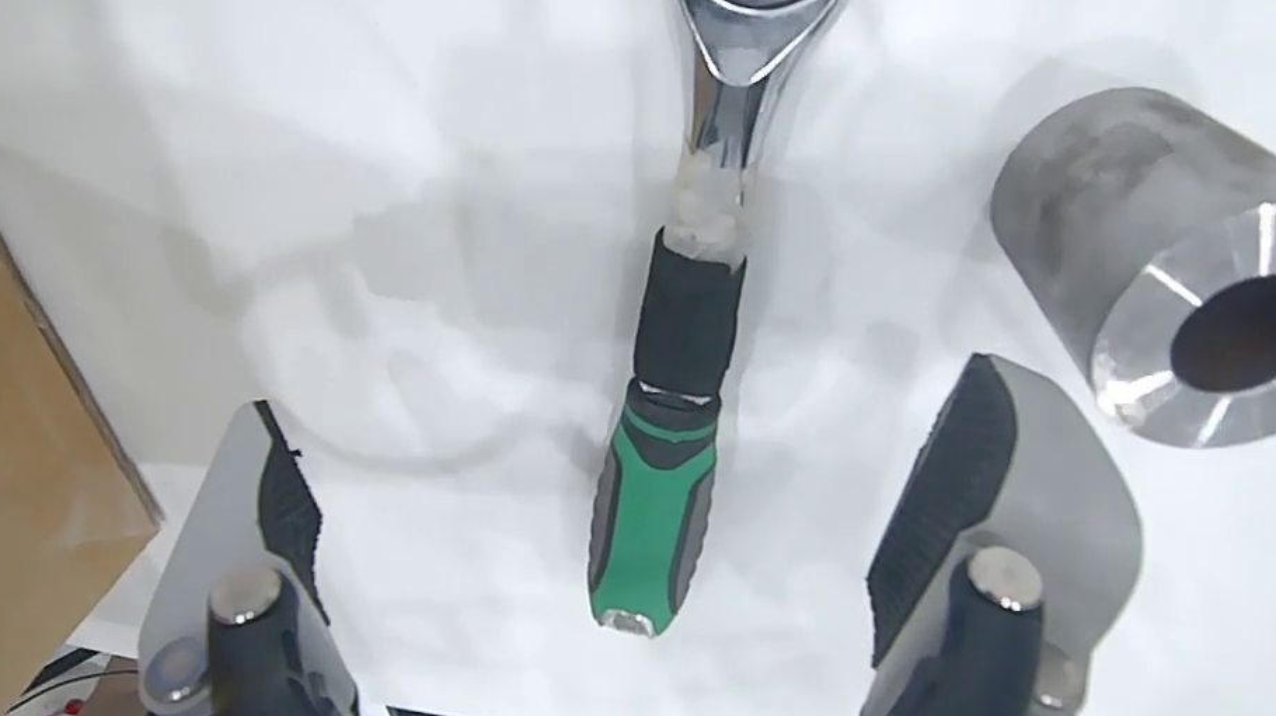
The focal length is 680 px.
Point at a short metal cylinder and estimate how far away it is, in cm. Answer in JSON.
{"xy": [1203, 273], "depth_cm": 8.1}
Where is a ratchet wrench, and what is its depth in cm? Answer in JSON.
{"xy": [729, 59], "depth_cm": 10.4}
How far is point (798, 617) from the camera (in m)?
0.205
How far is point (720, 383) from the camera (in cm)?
14.9
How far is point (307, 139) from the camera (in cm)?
14.2
